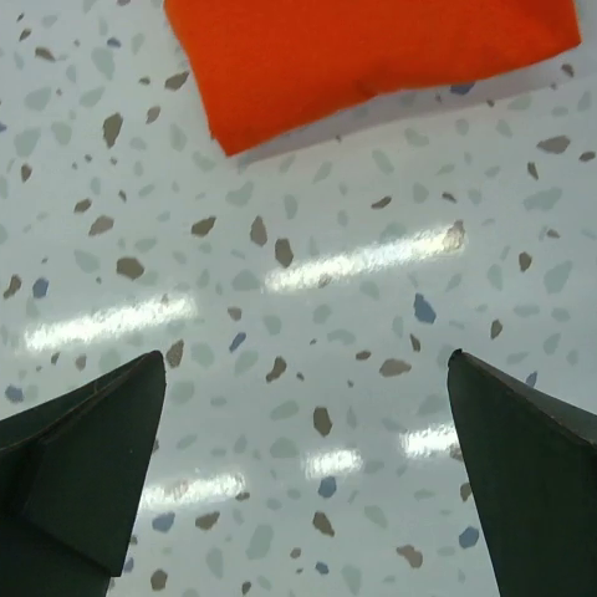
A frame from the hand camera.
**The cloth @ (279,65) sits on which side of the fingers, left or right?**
I'd say left.

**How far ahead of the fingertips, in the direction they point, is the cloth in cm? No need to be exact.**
The cloth: 21cm.

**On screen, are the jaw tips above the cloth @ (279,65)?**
No.

